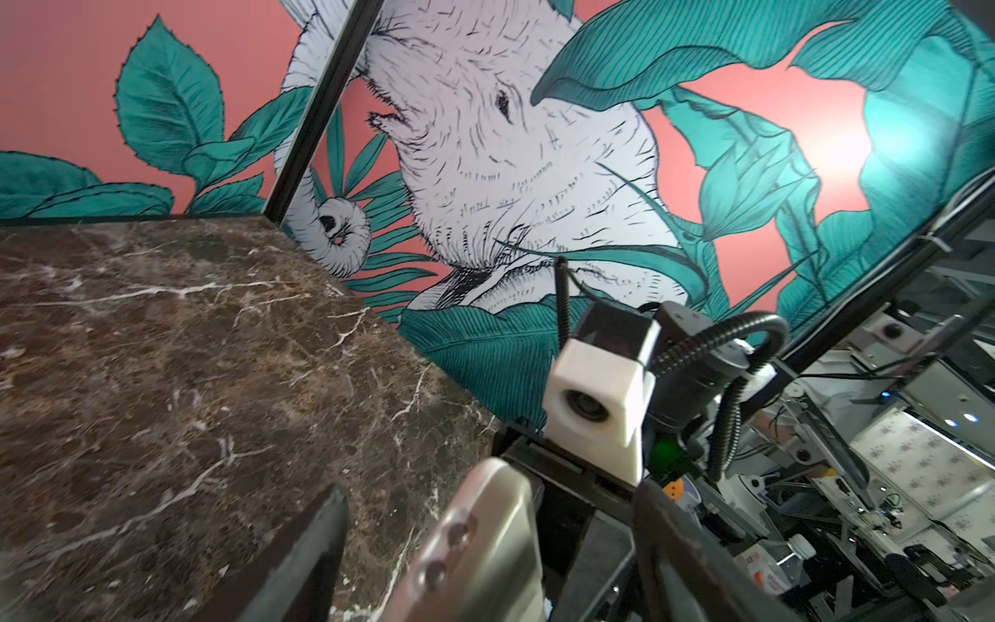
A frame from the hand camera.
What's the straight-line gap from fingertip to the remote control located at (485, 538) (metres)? 0.016
